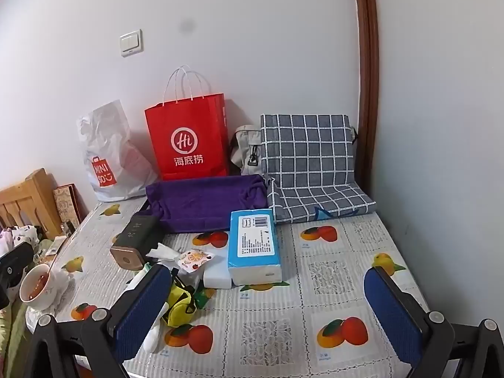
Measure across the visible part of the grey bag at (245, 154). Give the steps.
Real span ≈ 15.1 cm
Opposite edges: (245, 125), (246, 175)
Span in pixels = √((246 − 245)² + (175 − 125)²) = 50 px
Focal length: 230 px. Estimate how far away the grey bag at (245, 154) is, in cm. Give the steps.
Distance = focal length × real span ÷ span in pixels = 230 × 15.1 ÷ 50 = 69.5 cm
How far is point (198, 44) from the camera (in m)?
0.58
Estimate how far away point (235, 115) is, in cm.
72.3
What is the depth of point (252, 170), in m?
0.68
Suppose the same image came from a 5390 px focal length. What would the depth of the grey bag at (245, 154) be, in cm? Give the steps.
Distance = focal length × real span ÷ span in pixels = 5390 × 15.1 ÷ 50 = 1627.8 cm
